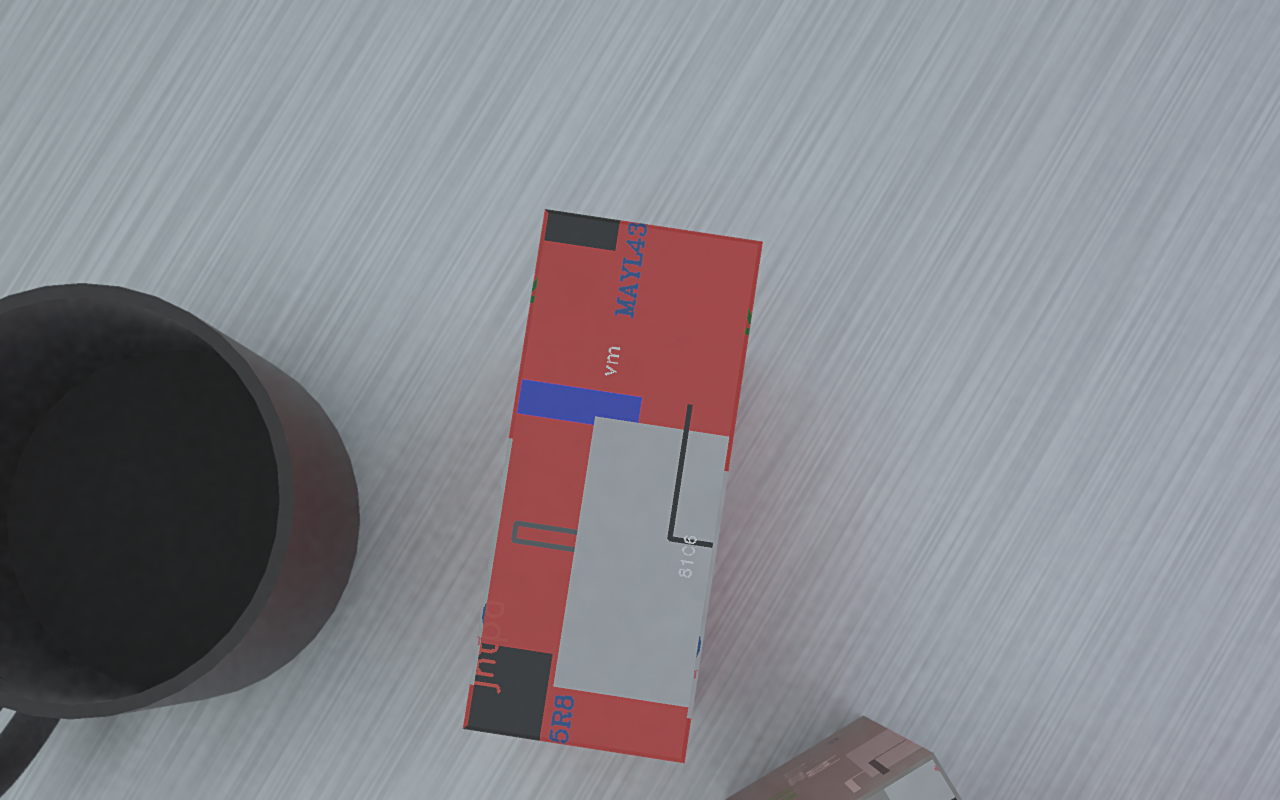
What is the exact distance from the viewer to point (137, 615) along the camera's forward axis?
60.1 cm

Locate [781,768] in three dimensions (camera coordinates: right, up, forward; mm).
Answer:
(34, -88, 590)

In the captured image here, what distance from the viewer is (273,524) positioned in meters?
0.60

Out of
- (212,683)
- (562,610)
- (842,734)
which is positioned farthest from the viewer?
(842,734)

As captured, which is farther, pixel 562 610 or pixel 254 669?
pixel 254 669

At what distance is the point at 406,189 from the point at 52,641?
0.460ft

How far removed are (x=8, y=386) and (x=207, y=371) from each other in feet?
0.19

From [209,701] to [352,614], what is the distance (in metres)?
0.04

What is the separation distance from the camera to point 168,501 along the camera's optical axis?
1.981 feet

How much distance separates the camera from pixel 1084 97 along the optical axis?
613 mm

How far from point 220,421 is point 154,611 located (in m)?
0.05

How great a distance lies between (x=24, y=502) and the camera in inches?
23.79

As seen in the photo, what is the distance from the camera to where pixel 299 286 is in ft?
2.01

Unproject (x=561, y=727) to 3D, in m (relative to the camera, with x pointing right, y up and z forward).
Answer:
(-0.013, -0.056, 0.424)

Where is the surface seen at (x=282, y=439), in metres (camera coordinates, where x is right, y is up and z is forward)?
(-0.073, -0.008, 0.504)

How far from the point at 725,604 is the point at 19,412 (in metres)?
0.17

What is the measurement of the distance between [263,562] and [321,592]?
0.04 metres

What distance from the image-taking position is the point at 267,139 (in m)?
0.61

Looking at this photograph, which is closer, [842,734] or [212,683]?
[212,683]

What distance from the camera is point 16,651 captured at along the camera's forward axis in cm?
55.8

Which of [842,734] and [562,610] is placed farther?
[842,734]

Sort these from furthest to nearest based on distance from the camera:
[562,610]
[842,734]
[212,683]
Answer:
[842,734] → [212,683] → [562,610]

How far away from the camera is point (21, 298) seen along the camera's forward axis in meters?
0.51
